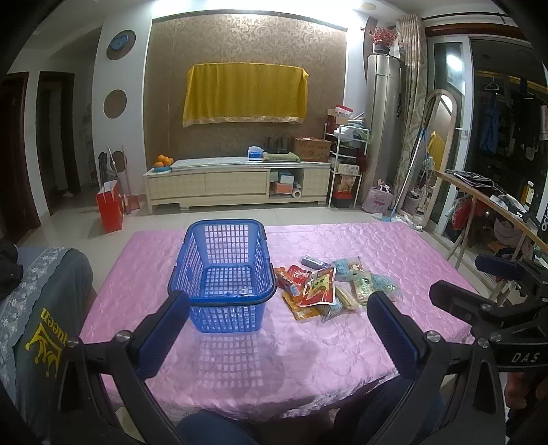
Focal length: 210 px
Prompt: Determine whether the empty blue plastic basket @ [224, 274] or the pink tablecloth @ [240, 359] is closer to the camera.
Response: pink tablecloth

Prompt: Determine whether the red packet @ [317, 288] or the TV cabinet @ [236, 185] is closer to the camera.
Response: red packet

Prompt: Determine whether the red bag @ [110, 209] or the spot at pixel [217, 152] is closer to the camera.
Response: red bag @ [110, 209]

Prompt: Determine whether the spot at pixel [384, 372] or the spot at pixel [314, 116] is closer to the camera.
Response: spot at pixel [384, 372]

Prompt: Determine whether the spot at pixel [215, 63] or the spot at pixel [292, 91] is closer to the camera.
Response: spot at pixel [215, 63]

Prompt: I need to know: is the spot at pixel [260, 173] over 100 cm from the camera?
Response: Yes

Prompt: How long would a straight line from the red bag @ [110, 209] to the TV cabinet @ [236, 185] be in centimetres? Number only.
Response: 114

